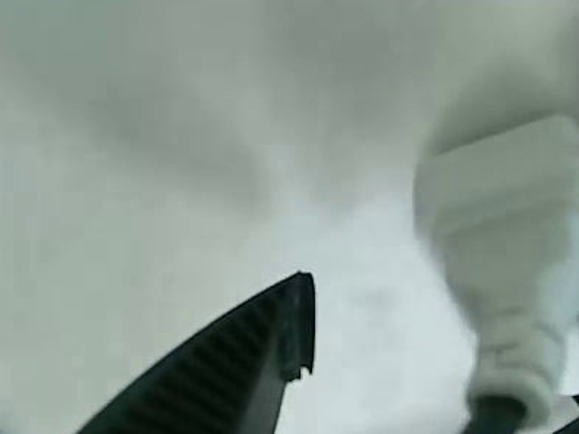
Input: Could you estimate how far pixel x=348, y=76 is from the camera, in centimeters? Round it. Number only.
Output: 11
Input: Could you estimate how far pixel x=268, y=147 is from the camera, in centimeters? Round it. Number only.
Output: 12
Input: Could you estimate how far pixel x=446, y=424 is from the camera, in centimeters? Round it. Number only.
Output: 15
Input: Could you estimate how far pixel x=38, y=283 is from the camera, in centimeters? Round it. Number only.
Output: 15
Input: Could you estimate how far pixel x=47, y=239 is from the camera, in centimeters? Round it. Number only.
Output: 15
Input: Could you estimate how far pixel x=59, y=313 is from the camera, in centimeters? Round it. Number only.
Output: 16
